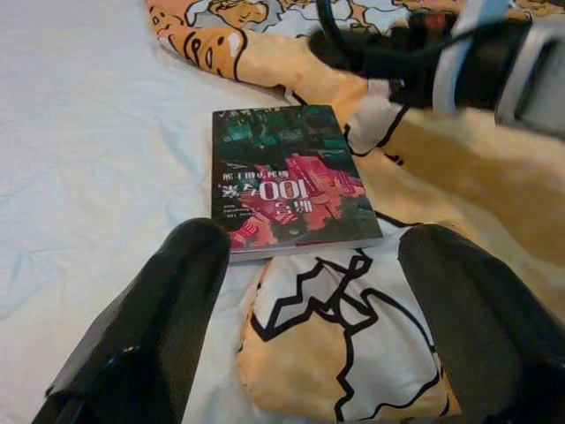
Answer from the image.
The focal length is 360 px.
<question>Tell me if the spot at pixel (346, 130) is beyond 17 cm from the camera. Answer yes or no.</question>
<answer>yes</answer>
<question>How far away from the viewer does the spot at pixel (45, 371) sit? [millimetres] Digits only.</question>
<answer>235</answer>
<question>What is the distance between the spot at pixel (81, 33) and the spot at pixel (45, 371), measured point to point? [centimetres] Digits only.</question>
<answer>53.5</answer>
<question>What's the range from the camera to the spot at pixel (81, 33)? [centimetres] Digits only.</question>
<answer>56.3</answer>
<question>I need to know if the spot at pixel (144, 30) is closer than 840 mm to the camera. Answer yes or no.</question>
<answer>yes</answer>
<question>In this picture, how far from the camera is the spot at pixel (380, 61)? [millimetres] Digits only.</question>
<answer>210</answer>
